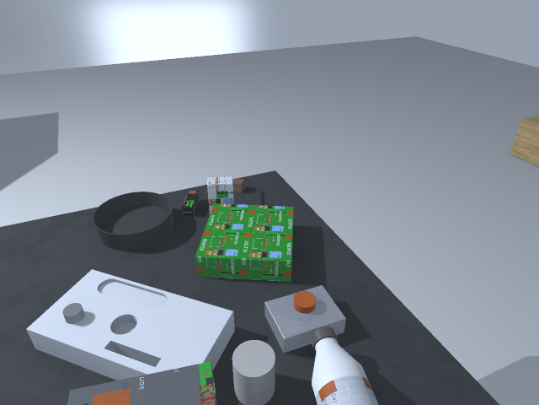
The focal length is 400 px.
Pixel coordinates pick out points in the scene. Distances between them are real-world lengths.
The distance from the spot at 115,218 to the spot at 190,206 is 13.1 cm.
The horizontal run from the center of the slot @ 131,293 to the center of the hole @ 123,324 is 5.0 cm.
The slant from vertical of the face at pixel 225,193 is 0 deg.
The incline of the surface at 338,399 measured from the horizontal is 30 deg.
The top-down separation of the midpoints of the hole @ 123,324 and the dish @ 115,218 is 24.6 cm.
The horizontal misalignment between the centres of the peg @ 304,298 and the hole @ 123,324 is 21.8 cm.
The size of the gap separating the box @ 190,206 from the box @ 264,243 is 4.5 cm.
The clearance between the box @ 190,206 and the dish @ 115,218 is 1.8 cm.
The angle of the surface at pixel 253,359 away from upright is 90 deg.
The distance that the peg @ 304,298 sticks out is 1.1 cm.
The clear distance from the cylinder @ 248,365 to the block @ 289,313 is 3.3 cm.
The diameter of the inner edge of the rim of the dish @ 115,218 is 12.5 cm.
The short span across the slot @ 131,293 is 2.7 cm.
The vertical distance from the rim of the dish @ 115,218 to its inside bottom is 2.6 cm.
